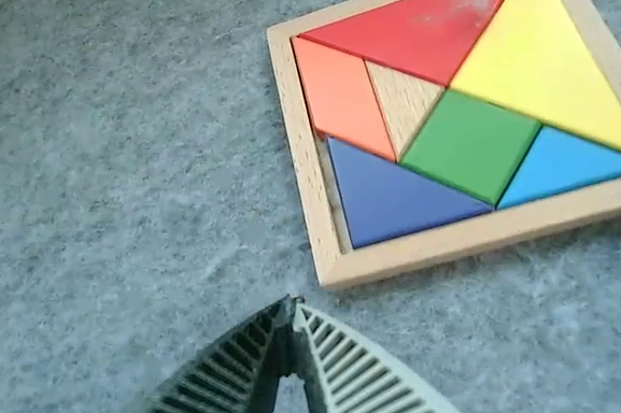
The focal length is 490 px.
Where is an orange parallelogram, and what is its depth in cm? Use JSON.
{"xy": [343, 95], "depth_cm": 18.7}
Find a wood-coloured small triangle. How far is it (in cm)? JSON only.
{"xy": [403, 104], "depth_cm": 18.0}
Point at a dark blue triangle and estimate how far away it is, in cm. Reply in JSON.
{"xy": [397, 197], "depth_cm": 16.7}
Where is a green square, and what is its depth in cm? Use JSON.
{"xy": [473, 143], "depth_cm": 16.7}
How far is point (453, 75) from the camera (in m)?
0.18
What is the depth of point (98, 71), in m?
0.24
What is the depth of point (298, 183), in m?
0.18
